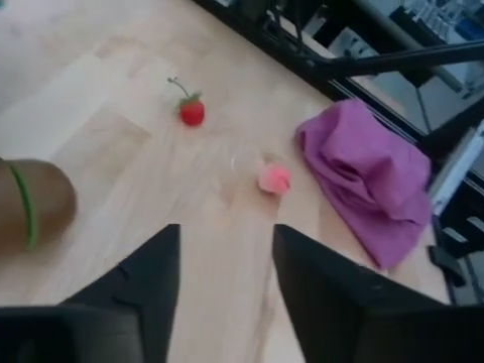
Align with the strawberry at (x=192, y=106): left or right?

left

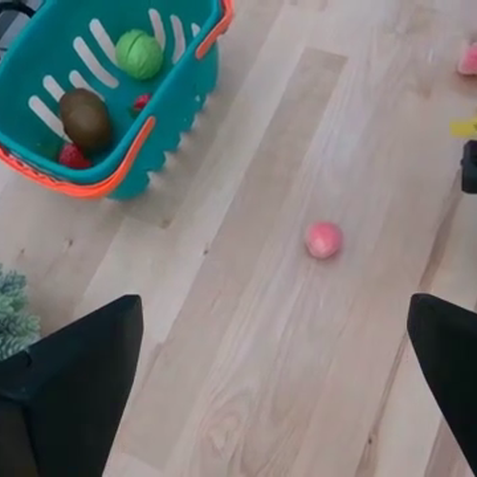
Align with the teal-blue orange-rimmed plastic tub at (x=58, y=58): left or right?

left

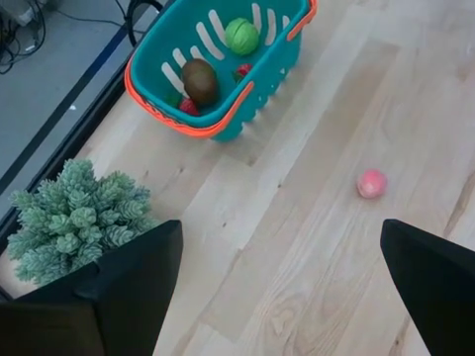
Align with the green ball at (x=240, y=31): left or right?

left

